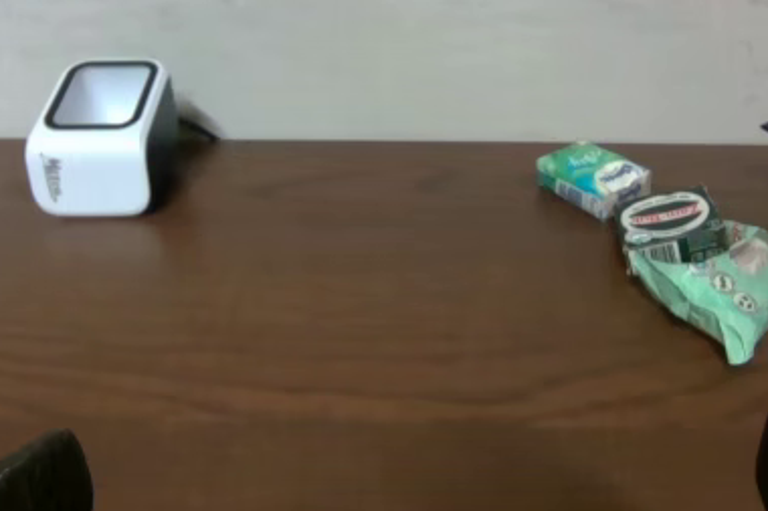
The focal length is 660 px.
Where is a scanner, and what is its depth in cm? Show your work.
Location: (102, 138)
Opposite edges: (29, 138), (176, 138)
Size in the image = 176 - 29 = 147 px
Actual size: about 10.8 cm
Depth = focal length * actual size / size in the image = 660 * 10.8 / 147 = 48.5 cm
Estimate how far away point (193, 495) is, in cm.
29.1
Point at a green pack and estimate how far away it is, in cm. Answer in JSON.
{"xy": [595, 180], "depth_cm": 50.3}
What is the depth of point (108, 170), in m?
0.463
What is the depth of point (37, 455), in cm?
8.5
